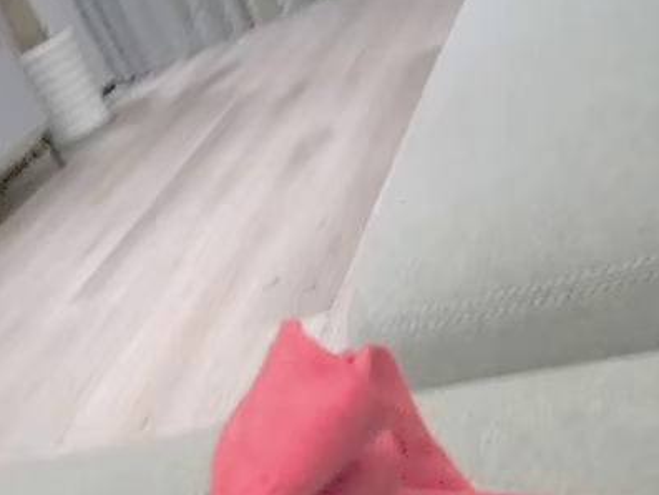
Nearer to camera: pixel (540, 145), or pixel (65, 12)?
Pixel (540, 145)
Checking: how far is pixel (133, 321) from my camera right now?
1.56 m
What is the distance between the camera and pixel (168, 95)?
3.36 m
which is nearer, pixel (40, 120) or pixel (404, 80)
Pixel (404, 80)
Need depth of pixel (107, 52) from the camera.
4.04 m
